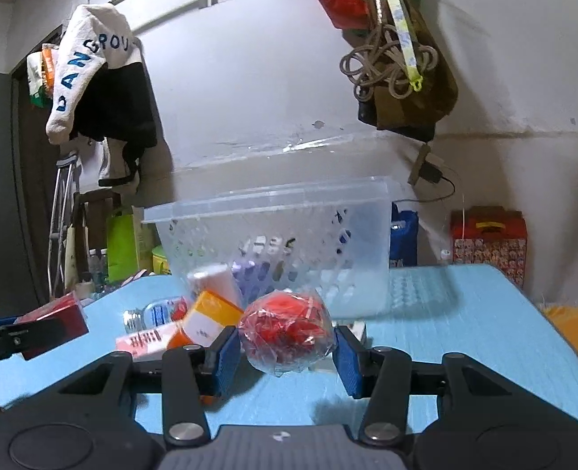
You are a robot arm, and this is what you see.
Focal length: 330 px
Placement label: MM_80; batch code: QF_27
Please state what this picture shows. The picture shows a robotic or hand-held gripper grasping an item over a table with assorted packages and a clear plastic bin.
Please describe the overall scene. A black gripper holds a red and clear item above a table on which several small packaged goods are gathered. A translucent bin stands behind them, and bags and fabric items hang against a pale wall in the background.
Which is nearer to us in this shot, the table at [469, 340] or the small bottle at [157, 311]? table
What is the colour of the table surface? The table surface is light blue.
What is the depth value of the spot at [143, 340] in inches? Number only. 9.9
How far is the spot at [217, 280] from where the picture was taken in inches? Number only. 10.9
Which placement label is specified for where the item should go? The specified placement label is MM_80.
